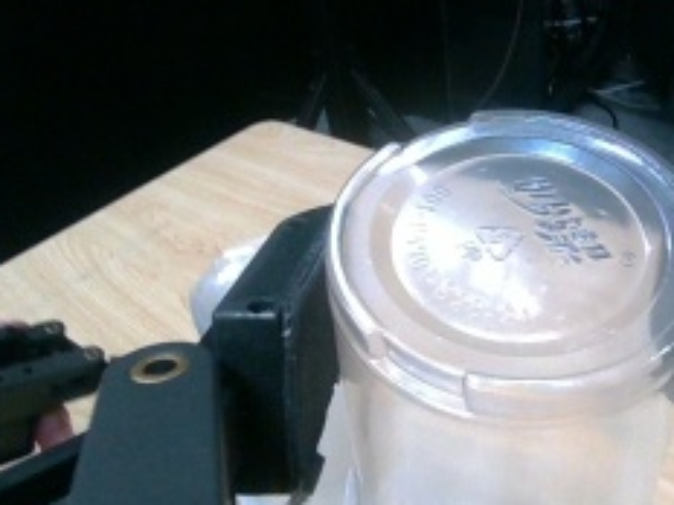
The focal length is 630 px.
Looking through the camera, the surface at (207, 236) is about 0.572 m away.
Measured from the camera, the closer of the surface at (591, 88) and the surface at (498, 489) is the surface at (498, 489).
The distance between the lens and the surface at (271, 155) is 0.669 m.
Along the camera's viewing axis, the surface at (50, 21) is 1.050 m out.
The real-world distance between the surface at (271, 155) and the surface at (451, 62) is approximately 1.037 m.
Between the surface at (451, 62) and the surface at (460, 442), the object deeper in the scene is the surface at (451, 62).
The 3D distance between the surface at (460, 442) and the surface at (207, 236) comes to 0.516 m.
